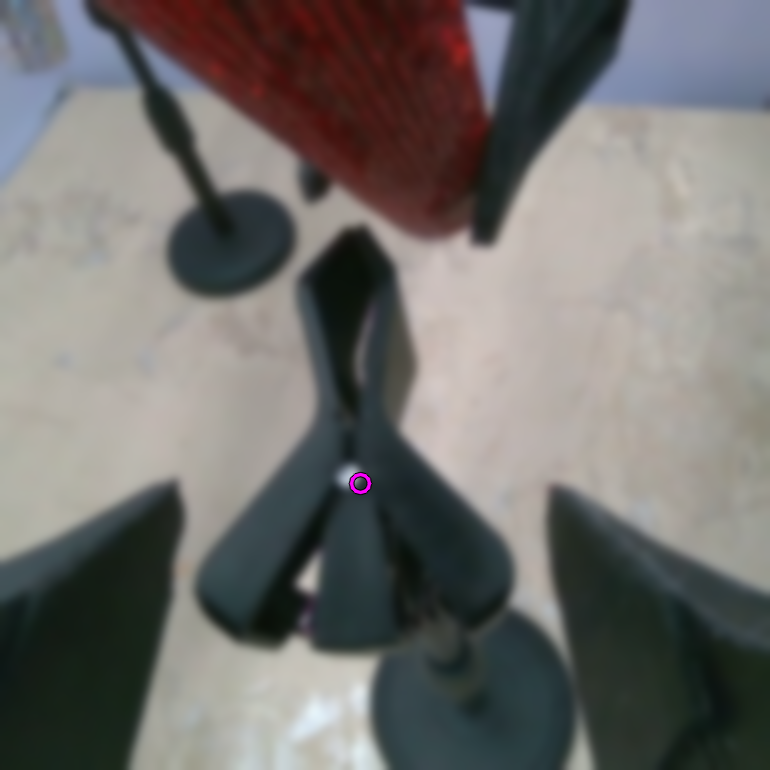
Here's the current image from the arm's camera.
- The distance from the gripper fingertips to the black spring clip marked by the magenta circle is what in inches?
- 1.4 inches
